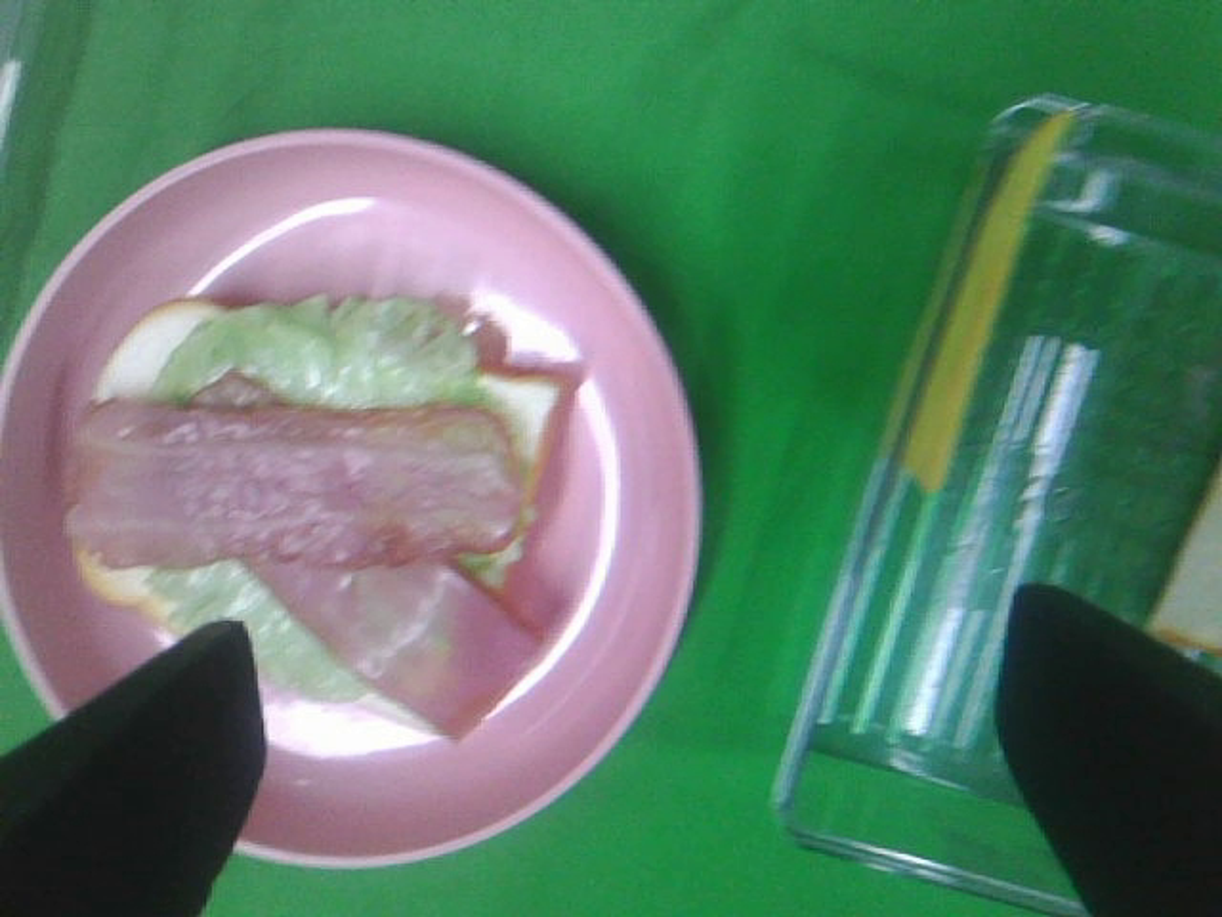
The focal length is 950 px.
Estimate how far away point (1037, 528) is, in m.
0.294
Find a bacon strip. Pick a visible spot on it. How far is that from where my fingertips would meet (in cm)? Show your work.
Where the fingertips would meet: at (611, 671), depth ≈ 12.0 cm
Bacon strip: at (270, 482), depth ≈ 27.2 cm
Ahead = object depth - fingertip depth = 27.2 - 12.0 = 15.2 cm
Right of the fingertips ≈ -9.7 cm
Down from the fingertips ≈ -1.4 cm
Total distance = √(ahead² + right² + down²) = √(15.2² + (-9.7)² + (-1.4)²) = 18.1 cm
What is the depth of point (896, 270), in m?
0.287
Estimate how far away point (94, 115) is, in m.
0.298
